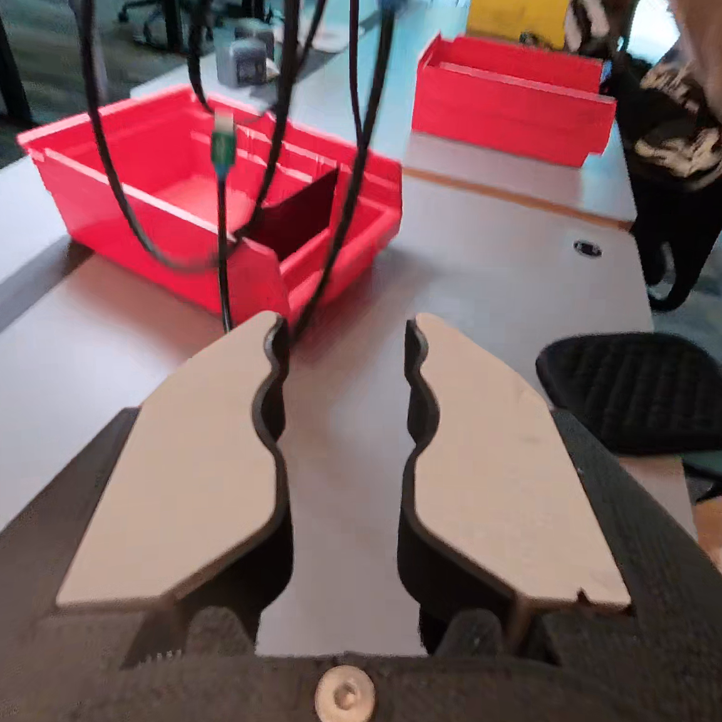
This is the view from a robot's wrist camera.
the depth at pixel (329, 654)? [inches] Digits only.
11.2
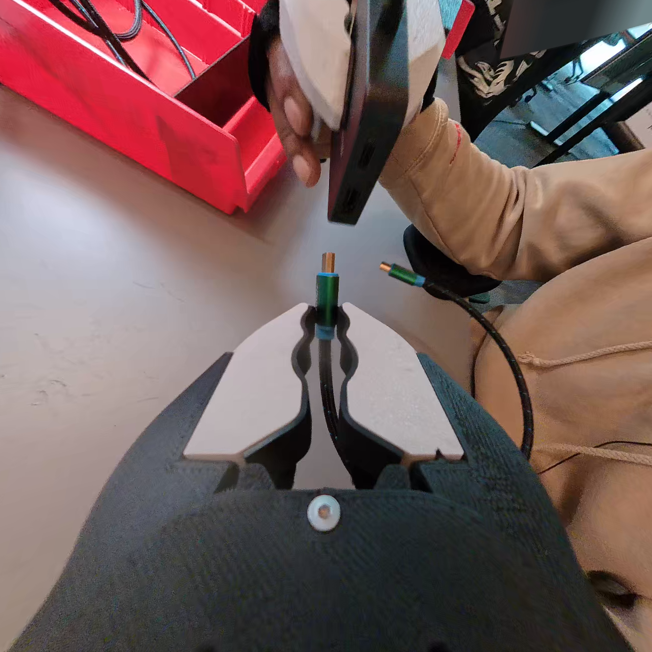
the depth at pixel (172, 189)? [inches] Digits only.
11.2
